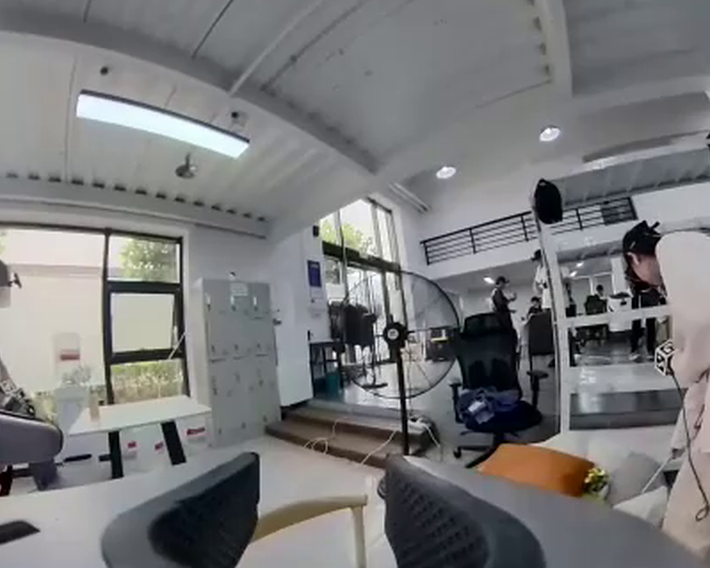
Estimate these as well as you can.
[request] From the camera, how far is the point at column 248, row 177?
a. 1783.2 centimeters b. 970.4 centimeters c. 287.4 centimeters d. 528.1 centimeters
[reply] c
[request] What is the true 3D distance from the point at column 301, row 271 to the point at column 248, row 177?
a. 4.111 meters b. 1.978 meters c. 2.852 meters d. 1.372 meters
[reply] b
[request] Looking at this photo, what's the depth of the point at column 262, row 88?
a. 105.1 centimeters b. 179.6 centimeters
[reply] b
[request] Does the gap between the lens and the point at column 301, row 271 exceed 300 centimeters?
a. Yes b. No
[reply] a
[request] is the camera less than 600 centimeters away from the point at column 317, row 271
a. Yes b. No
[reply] a
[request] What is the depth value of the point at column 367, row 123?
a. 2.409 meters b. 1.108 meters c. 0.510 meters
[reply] a
